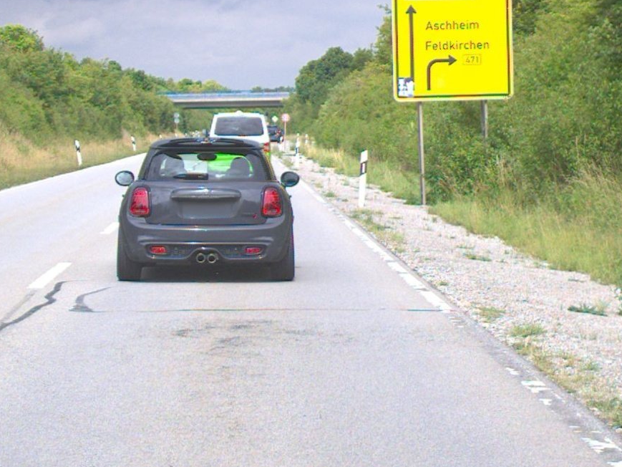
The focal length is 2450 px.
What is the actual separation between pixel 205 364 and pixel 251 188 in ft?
24.0

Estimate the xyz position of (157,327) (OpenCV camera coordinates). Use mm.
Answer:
(-1147, 698, 18359)

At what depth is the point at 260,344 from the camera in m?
17.0

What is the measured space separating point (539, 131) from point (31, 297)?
78.8 feet

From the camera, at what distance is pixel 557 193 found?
148ft

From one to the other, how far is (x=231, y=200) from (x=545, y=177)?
2521 centimetres

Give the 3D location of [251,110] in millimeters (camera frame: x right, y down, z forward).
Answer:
(-1726, -3515, 70809)

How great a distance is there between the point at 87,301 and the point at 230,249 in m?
2.23

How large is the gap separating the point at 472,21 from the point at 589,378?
34.9m

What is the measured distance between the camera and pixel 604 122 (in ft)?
137

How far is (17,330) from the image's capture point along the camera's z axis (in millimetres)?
18421

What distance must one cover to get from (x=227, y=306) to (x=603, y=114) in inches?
881

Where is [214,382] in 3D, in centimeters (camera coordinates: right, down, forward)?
(-57, 88, 1463)

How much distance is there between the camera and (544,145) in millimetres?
43431

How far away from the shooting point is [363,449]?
38.0ft

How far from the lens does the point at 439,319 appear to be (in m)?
19.3

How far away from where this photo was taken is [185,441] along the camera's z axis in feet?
38.8

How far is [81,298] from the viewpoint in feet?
71.2
